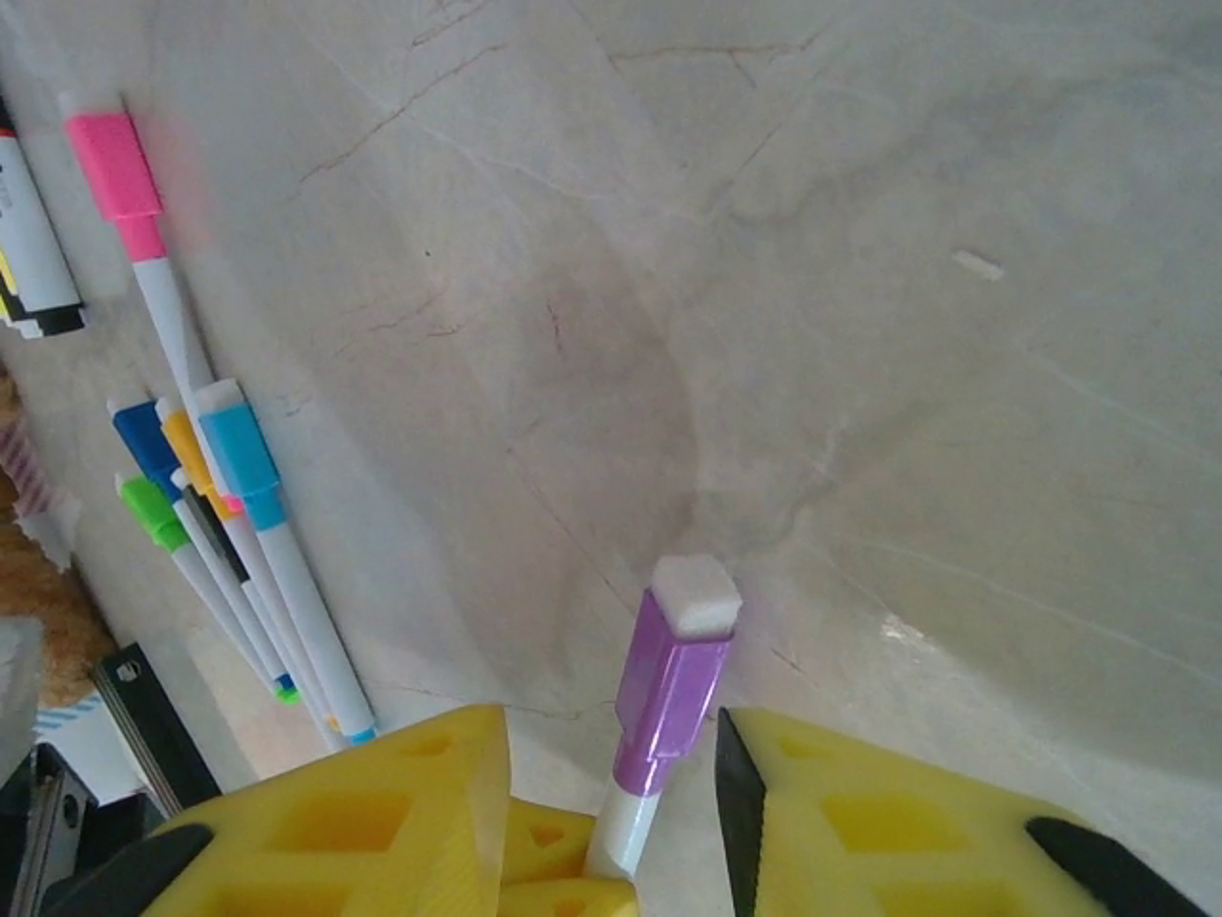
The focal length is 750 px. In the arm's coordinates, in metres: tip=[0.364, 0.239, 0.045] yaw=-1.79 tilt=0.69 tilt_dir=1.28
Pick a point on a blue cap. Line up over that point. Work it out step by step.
Blue cap: pixel (138, 425)
Spot straight below the gripper: (690, 673)
Gap right in the picture ≈ -0.220 m
Gap up in the picture ≈ -0.016 m, after correcting for the viewing angle (in raw pixels, the point is above the landing spot)
Picture right, in the arm's axes = (cos(yaw), sin(yaw)) = (cos(-1.79), sin(-1.79)) = (-0.217, -0.976)
Picture up, in the arm's axes = (-sin(yaw), cos(yaw)) = (0.976, -0.217)
Move = gap right × picture right + gap up × picture up = -0.220 × (-0.217, -0.976) + (-0.016) × (0.976, -0.217) = (0.032, 0.218) m
Goal = tip + move = (0.364, 0.239) + (0.032, 0.218) = (0.396, 0.457) m
Distance to move = √(0.032² + 0.218²) = 0.220 m
Lined up before moving (within 0.02 m)? 0.220 ≥ 0.02, so no
